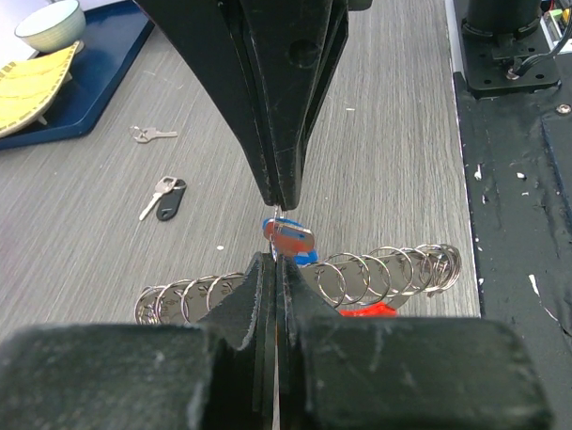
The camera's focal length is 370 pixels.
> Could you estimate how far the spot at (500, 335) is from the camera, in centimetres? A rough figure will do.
3 centimetres
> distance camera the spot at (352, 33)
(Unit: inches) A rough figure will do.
17 inches
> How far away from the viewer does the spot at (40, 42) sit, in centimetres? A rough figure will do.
57 centimetres
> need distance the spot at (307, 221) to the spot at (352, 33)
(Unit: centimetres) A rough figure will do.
27 centimetres
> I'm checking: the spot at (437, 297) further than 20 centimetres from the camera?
yes
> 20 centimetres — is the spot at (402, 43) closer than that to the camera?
no
